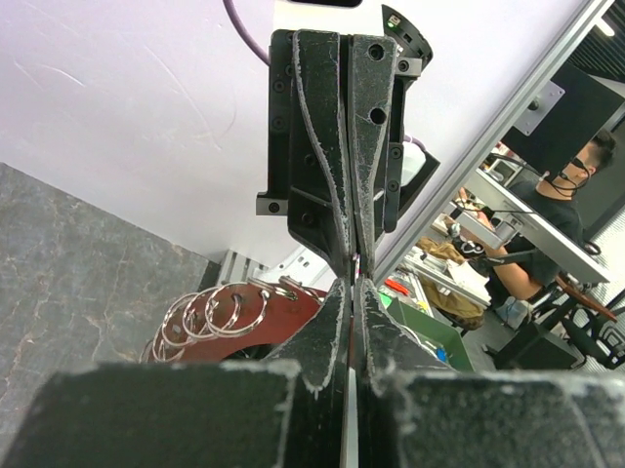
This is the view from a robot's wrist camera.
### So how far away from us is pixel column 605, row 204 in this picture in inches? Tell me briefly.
160.3 inches, roughly.

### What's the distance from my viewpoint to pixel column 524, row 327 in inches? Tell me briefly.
I'd say 121.5 inches.

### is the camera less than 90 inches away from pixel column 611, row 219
no

